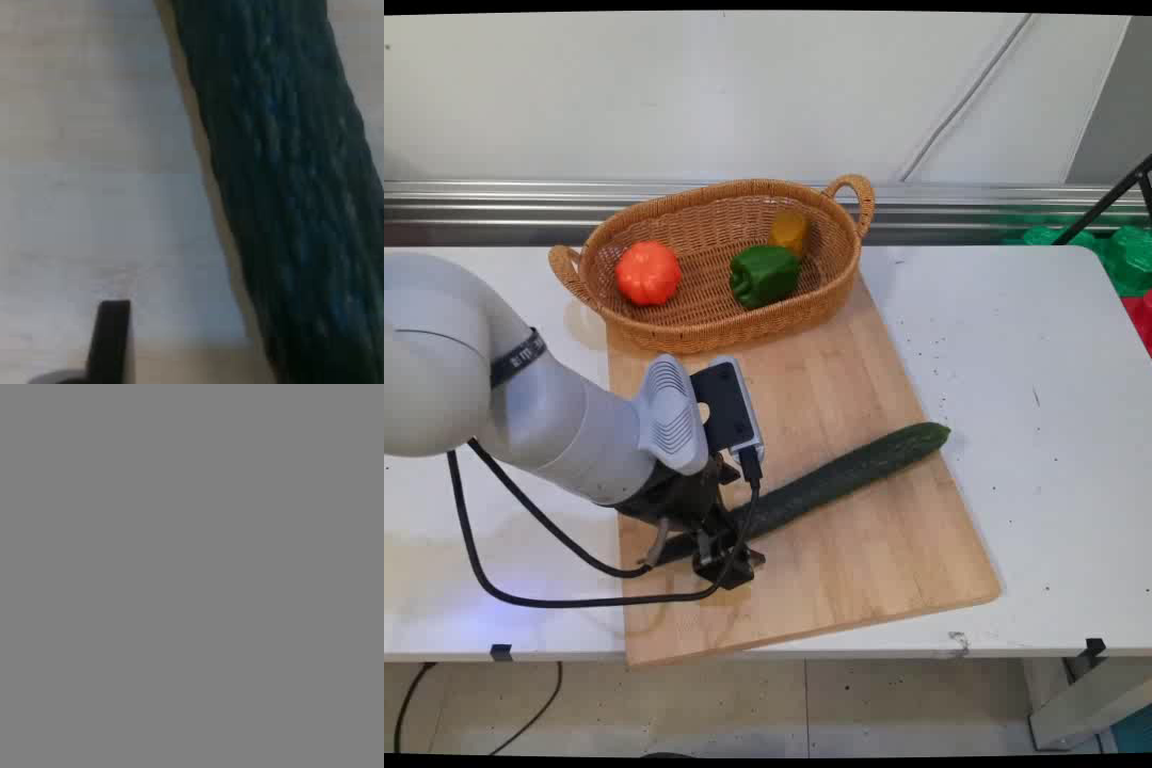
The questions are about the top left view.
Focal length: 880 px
> Looking at this photo, what's the depth of point <8, 32>?
(A) 24.6 cm
(B) 37.6 cm
(A)
> Looking at this photo, what's the depth of point <234, 41>?
(A) 20.2 cm
(B) 11.9 cm
(C) 4.2 cm
(D) 7.1 cm
(A)
> Looking at this photo, what's the depth of point <164, 244>?
(A) 33.4 cm
(B) 23.1 cm
(B)
> Looking at this photo, what's the depth of the cucumber at <307, 202>?
(A) 19.3 cm
(B) 58.3 cm
(C) 40.3 cm
(D) 27.9 cm
(A)
